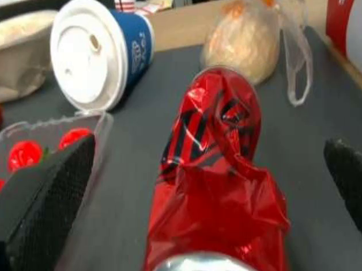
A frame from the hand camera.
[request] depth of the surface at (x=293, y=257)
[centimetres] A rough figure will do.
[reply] The z-distance from the camera to the surface at (x=293, y=257) is 14 cm.
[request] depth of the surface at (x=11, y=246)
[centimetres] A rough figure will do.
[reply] The z-distance from the camera to the surface at (x=11, y=246) is 7 cm.
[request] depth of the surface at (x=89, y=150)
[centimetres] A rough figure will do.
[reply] The z-distance from the camera to the surface at (x=89, y=150) is 11 cm.
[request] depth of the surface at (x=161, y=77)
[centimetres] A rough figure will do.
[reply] The z-distance from the camera to the surface at (x=161, y=77) is 35 cm.
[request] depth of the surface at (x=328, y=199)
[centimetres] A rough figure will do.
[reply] The z-distance from the camera to the surface at (x=328, y=199) is 16 cm.
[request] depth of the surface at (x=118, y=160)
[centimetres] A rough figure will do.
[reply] The z-distance from the camera to the surface at (x=118, y=160) is 24 cm.
